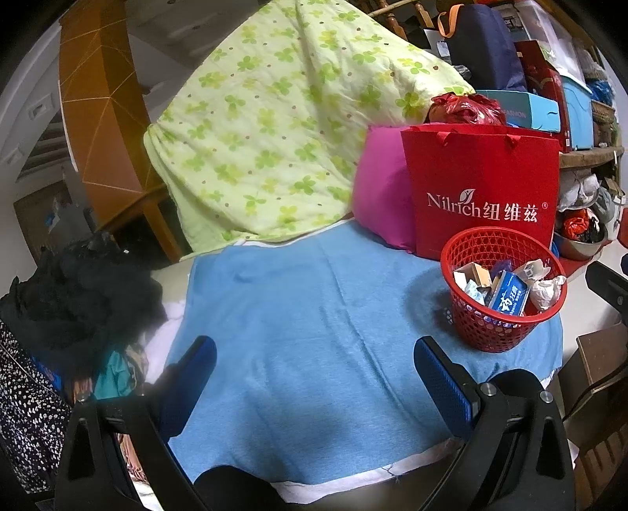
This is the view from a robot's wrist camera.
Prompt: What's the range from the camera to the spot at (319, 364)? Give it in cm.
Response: 43 cm

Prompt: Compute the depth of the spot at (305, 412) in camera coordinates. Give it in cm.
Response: 35 cm

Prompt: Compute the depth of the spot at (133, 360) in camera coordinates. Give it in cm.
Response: 54 cm

